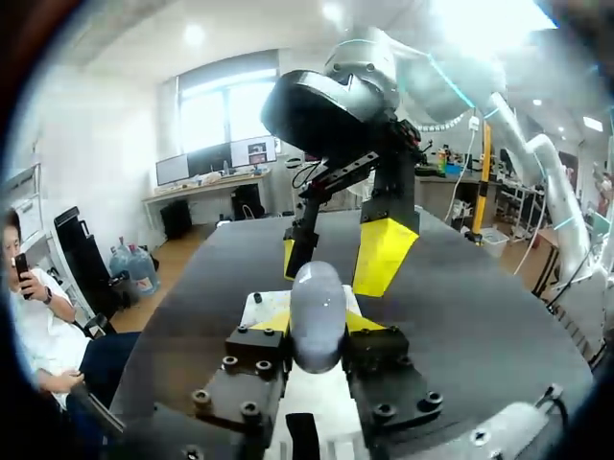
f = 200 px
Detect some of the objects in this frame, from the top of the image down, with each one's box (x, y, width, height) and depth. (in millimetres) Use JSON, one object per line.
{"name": "computer monitor", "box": [230, 136, 46, 32], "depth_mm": 2173}
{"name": "computer monitor", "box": [187, 144, 46, 33], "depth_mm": 2125}
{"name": "computer monitor", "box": [156, 154, 34, 32], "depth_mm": 2082}
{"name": "white desk", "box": [142, 171, 131, 58], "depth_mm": 2030}
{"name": "black computer tower", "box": [232, 184, 33, 36], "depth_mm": 2160}
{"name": "black computer tower", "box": [160, 200, 32, 40], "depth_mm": 2379}

